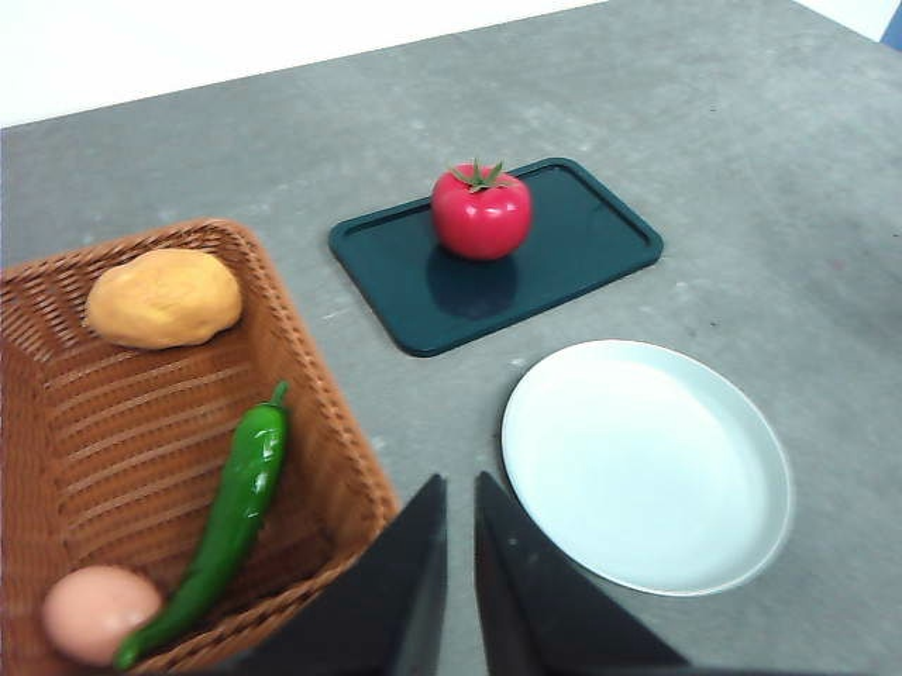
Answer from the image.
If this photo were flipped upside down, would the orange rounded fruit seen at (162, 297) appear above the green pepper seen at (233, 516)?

no

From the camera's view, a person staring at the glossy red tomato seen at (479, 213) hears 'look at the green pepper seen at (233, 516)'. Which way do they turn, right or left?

left

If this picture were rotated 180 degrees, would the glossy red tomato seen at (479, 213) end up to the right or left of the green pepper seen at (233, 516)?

left

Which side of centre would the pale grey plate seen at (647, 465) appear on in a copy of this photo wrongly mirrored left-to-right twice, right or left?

right

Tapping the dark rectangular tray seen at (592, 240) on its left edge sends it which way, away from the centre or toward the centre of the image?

away from the centre

